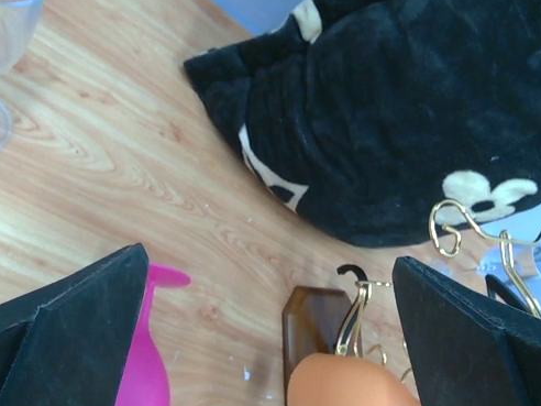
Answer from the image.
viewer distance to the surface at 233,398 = 48.1 centimetres
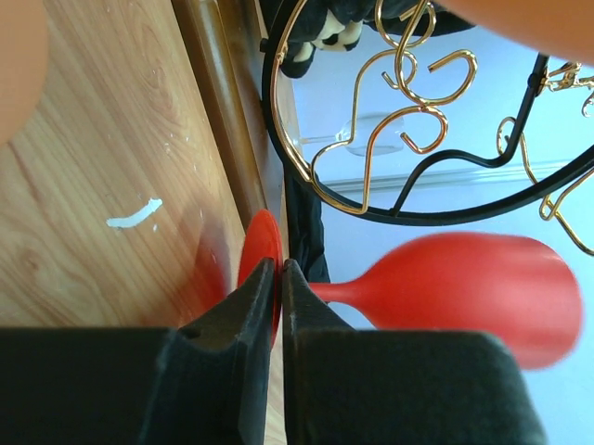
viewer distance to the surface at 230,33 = 18.6 centimetres
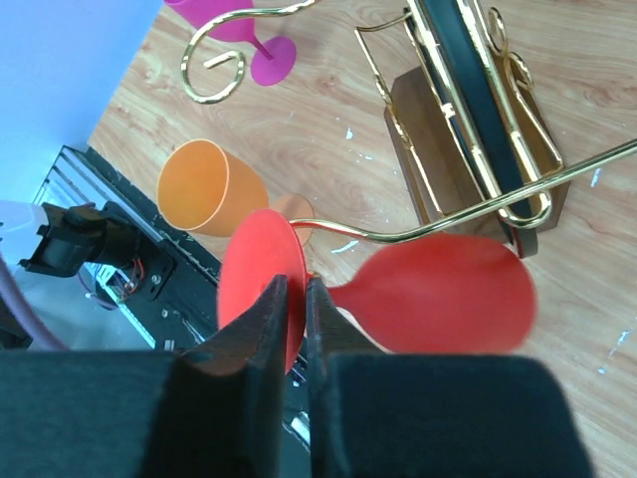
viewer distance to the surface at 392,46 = 46.1 centimetres
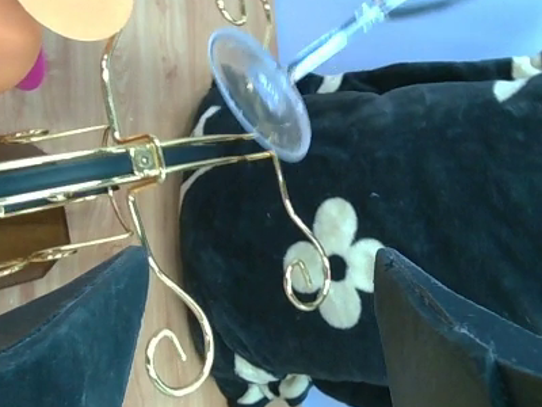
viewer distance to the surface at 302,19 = 86.2 centimetres
